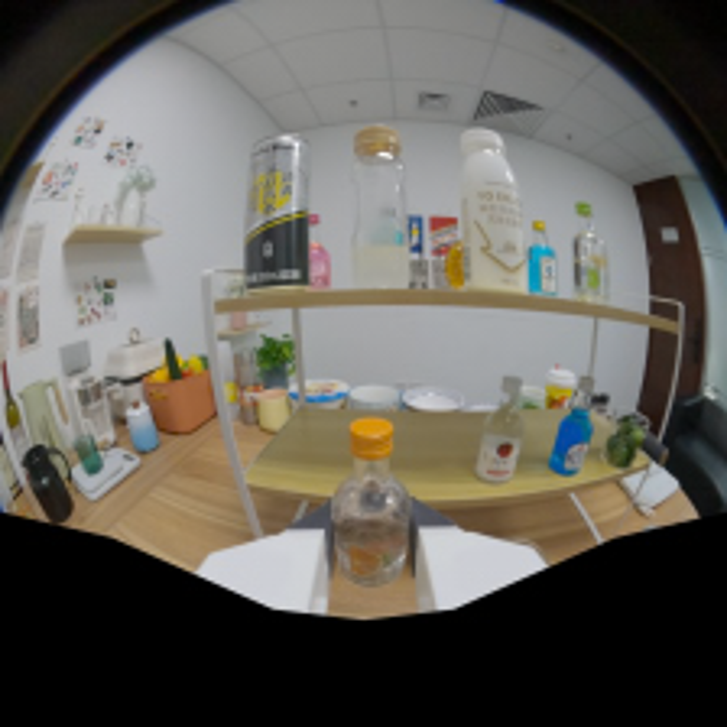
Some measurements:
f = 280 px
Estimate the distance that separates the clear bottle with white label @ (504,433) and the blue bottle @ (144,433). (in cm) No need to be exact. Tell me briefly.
About 71 centimeters, straight-line.
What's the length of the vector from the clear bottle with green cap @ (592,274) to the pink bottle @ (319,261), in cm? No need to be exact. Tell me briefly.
28 centimeters
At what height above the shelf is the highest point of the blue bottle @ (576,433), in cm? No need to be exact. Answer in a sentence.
Its top is 9 centimeters up.
